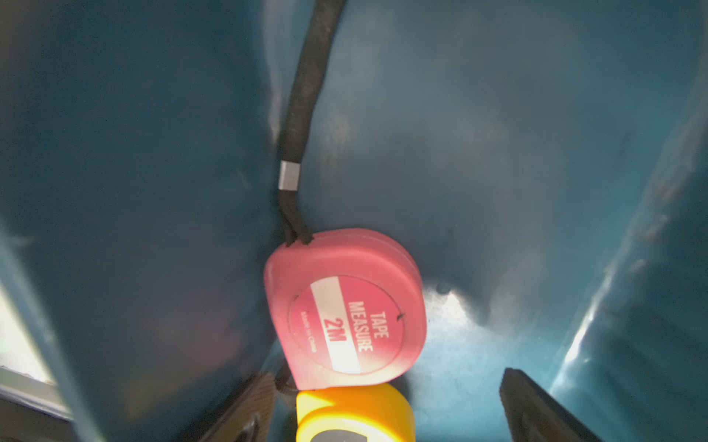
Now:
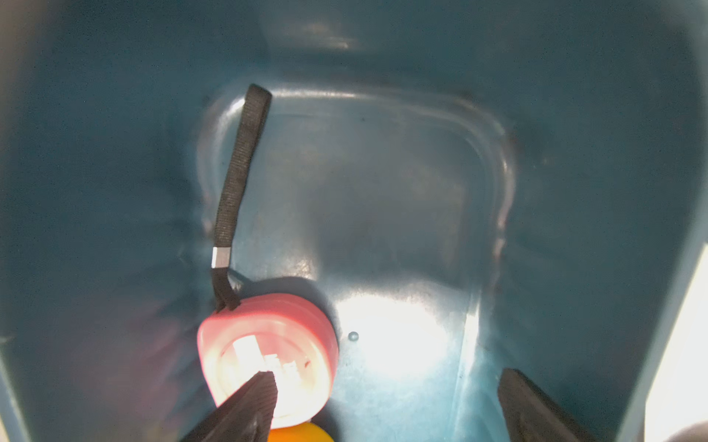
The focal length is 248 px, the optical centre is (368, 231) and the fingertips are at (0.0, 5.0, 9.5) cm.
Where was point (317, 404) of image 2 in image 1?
[404, 364]
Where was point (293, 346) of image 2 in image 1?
[384, 294]
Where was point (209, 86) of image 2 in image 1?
out of view
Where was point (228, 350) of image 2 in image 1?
[303, 293]
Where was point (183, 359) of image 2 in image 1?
[246, 301]
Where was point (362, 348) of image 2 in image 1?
[452, 302]
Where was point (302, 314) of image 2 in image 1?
[395, 256]
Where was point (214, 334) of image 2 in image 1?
[285, 273]
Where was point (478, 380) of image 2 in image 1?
[593, 351]
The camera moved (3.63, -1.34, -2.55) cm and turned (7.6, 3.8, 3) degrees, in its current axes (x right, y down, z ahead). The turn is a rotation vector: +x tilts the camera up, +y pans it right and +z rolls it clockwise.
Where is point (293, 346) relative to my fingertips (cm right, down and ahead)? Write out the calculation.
In image 1: (384, 294)
Lens distortion: small
With the camera's turn undone = (384, 294) rotated by (-7.6, -3.8, -3) degrees = (372, 330)
Shift in x = 372 - 293 = 79 px
Pixels from centre = 372 - 368 = 4 px
Depth = (focal length · move right - pixels from centre · move ahead) / shift = (248 · 3.63 - 4 · (-2.55)) / 79 = (900.24 - (-10.2)) / 79 = 910.44 / 79 = 11.5 cm
Right of the camera ≈ -3.5 cm
Down from the camera ≈ 5.0 cm
From the fingertips = (right, down, depth) - fingertips = (-3.5, 5.0, 11.5) - (0.0, 5.0, 9.5) = (-3.5, 0.0, 2.0) cm
If I closed now, would that point be between the fingertips? no
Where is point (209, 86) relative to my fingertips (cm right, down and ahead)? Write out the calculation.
In image 1: out of view, so can't triangulate
Depth ≈ 10.3 cm
Right of the camera ≈ -6.7 cm
Down from the camera ≈ -5.7 cm
From the fingertips = (right, down, depth) - fingertips = (-6.7, -5.7, 10.3) - (0.0, 5.0, 9.5) = (-6.7, -10.7, 0.8) cm
If I closed now, would that point be between the fingertips? no
